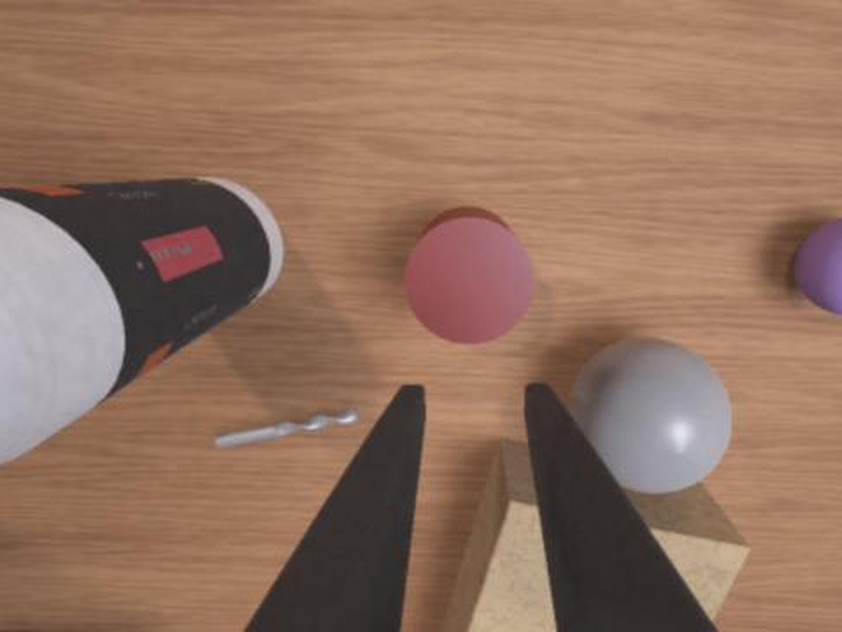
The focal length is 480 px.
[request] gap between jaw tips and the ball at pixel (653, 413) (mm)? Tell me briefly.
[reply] I estimate 83 mm.
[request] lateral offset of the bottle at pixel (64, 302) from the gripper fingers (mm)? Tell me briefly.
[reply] Roughly 85 mm left.
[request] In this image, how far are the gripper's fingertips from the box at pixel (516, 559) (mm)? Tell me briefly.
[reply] About 116 mm from the box at pixel (516, 559).
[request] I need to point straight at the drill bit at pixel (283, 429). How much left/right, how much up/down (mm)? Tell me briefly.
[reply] It needs 96 mm left and 76 mm down.
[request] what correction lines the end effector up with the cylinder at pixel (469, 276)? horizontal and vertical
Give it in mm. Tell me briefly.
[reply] Needs 2 mm left and 16 mm up to point at the cylinder at pixel (469, 276).
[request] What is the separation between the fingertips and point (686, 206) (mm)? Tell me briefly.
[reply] About 148 mm.
